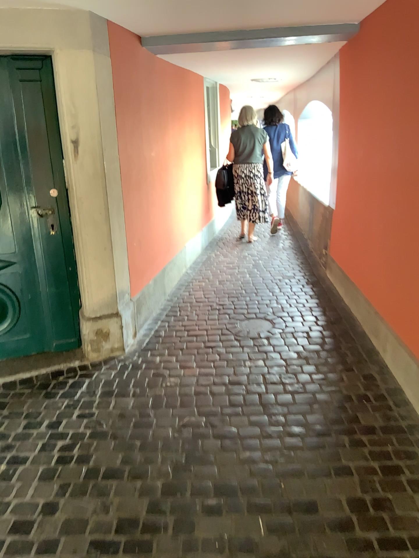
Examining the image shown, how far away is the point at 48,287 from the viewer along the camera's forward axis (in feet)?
9.88

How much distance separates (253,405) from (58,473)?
1.02 m

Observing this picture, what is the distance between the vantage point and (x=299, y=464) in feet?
6.78

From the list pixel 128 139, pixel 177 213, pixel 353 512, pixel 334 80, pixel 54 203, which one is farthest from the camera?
pixel 334 80

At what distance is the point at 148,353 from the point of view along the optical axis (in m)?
3.16

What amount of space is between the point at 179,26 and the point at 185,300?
2099mm

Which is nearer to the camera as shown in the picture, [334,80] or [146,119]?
[146,119]

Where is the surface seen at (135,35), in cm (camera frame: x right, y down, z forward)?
(-49, -158, 310)

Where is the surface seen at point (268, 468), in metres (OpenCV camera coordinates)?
(0.26, 0.86, 2.05)

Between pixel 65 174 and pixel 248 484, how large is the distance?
6.26ft

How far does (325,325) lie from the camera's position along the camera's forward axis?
343 cm

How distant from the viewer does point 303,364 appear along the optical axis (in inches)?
114

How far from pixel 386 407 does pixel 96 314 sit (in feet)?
5.86

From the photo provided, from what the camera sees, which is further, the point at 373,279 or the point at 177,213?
the point at 177,213

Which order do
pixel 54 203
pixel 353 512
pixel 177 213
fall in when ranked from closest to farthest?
pixel 353 512
pixel 54 203
pixel 177 213

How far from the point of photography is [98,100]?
2.75 metres

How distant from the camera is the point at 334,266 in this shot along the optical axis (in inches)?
164

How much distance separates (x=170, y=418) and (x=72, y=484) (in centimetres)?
59

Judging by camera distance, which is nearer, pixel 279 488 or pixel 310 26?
pixel 279 488

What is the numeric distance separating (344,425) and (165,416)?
91 cm

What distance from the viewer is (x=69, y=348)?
317cm

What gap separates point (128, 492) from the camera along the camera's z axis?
6.41 ft

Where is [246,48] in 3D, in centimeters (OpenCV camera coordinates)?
(28, -168, 348)
